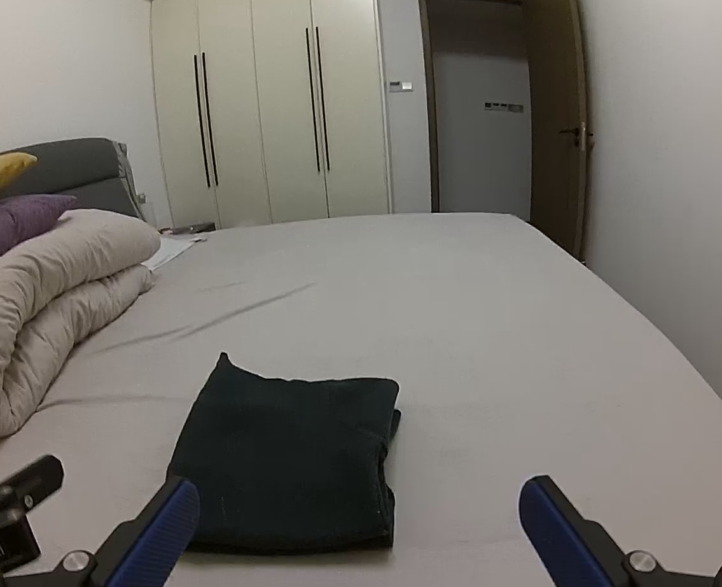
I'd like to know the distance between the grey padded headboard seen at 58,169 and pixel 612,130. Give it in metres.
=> Around 2.92 meters
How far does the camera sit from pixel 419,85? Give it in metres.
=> Around 2.75 meters
